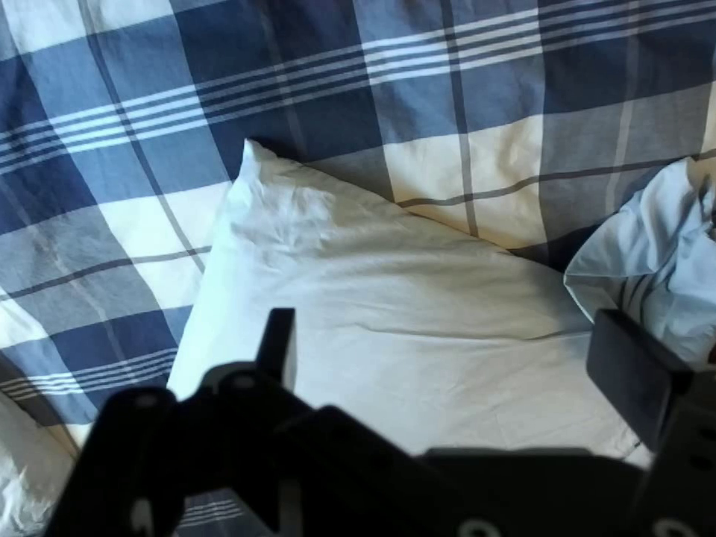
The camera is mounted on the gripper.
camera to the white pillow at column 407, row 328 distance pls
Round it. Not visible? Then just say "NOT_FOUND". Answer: Approximately 60 centimeters.
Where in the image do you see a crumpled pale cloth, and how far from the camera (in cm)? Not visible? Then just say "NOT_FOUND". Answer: column 691, row 283, 62 centimeters
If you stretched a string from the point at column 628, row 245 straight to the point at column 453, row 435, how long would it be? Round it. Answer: Approximately 30 centimeters.
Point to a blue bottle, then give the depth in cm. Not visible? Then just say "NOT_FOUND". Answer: NOT_FOUND
